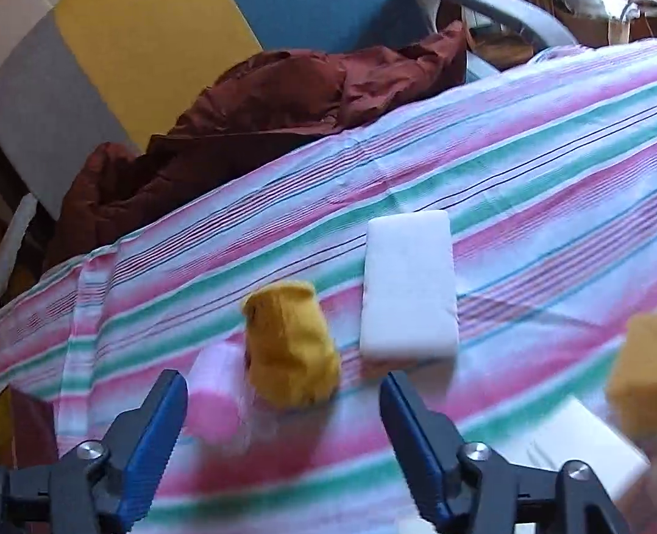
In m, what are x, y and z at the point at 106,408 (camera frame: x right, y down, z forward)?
(-0.186, 0.122, 0.261)

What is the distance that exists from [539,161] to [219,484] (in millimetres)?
331

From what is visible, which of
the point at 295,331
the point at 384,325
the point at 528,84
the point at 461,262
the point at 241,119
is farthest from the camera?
the point at 241,119

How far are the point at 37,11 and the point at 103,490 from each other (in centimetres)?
127.7

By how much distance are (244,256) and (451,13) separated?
1084mm

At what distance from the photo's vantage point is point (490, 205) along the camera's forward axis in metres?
0.254

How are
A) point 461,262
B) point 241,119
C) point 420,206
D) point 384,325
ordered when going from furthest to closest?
point 241,119, point 420,206, point 461,262, point 384,325

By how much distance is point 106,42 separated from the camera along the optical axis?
0.626 meters

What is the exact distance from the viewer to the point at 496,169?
270mm

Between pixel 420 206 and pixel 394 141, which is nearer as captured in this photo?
pixel 420 206

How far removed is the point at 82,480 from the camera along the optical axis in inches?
2.20

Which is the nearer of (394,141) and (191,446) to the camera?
(191,446)

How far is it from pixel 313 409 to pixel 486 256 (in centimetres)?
14.9

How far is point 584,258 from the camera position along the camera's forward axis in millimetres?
207

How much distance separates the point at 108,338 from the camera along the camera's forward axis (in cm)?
30.9

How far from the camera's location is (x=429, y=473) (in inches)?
2.88

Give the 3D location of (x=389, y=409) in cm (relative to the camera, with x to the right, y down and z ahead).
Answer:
(1.9, 4.3, 10.6)

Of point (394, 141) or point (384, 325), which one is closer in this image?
point (384, 325)

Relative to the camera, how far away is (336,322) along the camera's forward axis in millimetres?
247

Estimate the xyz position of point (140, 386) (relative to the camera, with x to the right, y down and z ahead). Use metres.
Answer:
(-0.151, 0.098, 0.266)

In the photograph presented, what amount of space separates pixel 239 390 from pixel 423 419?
115 millimetres

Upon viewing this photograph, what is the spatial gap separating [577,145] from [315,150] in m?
0.247

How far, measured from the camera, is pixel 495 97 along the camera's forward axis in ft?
1.036
